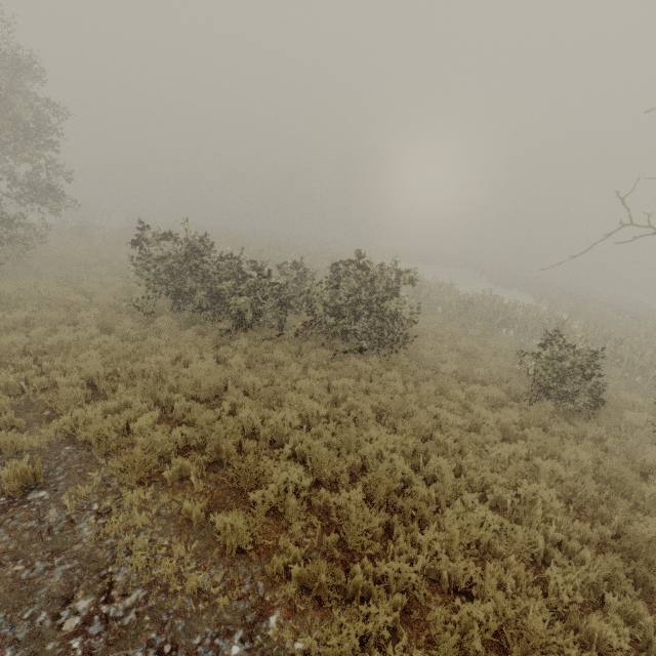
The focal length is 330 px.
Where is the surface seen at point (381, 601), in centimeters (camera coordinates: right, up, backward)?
(65, -329, -395)

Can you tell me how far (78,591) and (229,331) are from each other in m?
8.11

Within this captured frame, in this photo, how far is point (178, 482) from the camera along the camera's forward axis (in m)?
5.55

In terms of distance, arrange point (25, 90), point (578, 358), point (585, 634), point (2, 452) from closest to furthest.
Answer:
point (585, 634), point (2, 452), point (578, 358), point (25, 90)

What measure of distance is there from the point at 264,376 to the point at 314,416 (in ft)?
6.20

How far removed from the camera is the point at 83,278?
16.2m

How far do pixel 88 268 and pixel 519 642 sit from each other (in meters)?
22.3

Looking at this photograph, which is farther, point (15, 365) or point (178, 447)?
point (15, 365)

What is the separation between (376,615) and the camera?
3.69 m

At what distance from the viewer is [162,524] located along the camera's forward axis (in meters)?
4.79

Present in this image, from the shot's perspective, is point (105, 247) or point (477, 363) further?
point (105, 247)

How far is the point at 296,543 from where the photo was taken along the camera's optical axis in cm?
479

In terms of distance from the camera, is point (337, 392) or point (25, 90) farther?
point (25, 90)

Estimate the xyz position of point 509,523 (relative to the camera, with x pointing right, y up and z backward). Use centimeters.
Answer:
(315, -338, -568)

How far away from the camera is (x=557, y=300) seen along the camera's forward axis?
27.2 meters

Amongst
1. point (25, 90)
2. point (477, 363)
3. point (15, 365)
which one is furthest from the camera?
point (25, 90)

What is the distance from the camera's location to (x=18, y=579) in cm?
389

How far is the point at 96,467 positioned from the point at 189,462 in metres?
1.58

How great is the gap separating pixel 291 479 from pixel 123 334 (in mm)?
8395

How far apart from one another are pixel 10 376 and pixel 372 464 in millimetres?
7974

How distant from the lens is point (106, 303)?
1210cm

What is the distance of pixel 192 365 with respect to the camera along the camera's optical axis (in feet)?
28.5

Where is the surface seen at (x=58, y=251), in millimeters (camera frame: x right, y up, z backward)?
(-16791, 4765, -20469)
